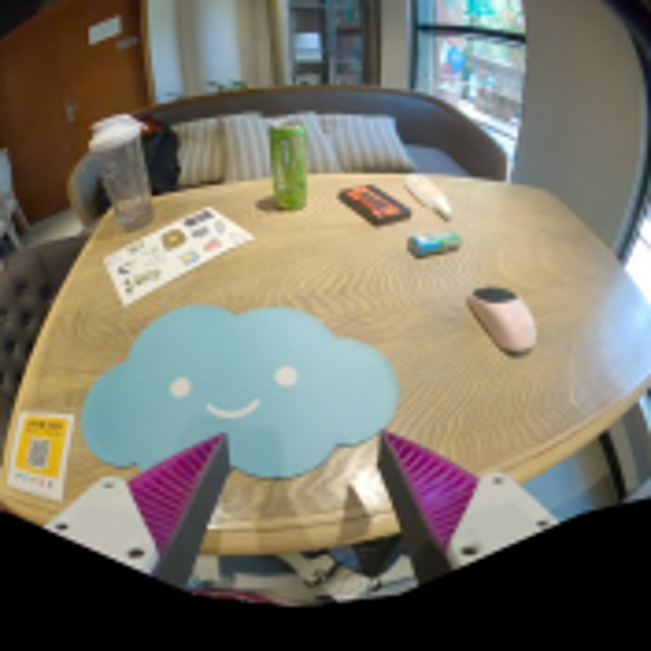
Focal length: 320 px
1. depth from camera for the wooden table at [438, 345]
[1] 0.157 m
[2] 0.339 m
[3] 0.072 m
2
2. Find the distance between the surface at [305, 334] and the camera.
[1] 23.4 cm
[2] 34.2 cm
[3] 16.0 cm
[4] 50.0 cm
2
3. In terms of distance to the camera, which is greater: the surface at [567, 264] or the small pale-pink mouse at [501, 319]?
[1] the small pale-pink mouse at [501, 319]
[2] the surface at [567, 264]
2
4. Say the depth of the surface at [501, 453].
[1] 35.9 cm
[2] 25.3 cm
2
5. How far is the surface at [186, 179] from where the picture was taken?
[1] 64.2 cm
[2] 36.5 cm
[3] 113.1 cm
3
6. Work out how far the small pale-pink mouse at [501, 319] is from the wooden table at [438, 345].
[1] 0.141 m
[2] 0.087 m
2
